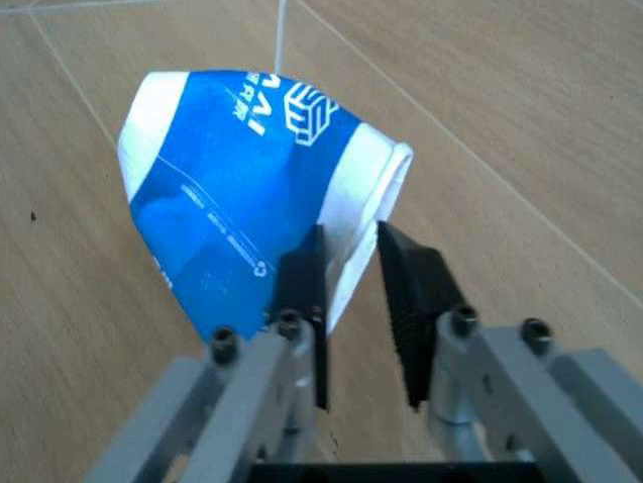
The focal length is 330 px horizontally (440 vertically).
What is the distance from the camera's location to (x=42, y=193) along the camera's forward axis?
21.2 cm

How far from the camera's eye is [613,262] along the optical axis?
174 mm

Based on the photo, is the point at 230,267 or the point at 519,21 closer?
the point at 230,267

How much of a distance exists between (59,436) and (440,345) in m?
0.195

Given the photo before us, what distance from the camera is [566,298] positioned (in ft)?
0.559

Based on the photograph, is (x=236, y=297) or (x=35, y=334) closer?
(x=236, y=297)

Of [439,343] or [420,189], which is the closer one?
[439,343]

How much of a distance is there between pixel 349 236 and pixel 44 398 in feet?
0.586

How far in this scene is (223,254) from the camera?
0.453 ft

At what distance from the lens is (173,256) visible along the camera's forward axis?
0.140 m

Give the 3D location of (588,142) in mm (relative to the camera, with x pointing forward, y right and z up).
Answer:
(197, 162, 45)

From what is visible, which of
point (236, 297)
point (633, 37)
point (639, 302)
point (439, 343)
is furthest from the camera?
point (633, 37)

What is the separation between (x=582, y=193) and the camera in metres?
0.187

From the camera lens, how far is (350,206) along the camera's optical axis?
0.432 feet

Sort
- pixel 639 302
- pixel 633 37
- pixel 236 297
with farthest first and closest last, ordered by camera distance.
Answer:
1. pixel 633 37
2. pixel 639 302
3. pixel 236 297

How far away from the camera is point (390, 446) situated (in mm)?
155

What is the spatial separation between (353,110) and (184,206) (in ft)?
0.397

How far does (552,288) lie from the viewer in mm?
172

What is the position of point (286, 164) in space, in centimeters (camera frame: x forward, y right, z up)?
(14.2, -1.5, 2.5)

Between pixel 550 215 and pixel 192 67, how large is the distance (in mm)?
246

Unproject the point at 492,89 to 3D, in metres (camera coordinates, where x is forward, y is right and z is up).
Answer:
(0.213, 0.112, 0.075)

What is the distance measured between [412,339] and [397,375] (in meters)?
0.078

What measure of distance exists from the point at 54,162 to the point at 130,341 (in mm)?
120
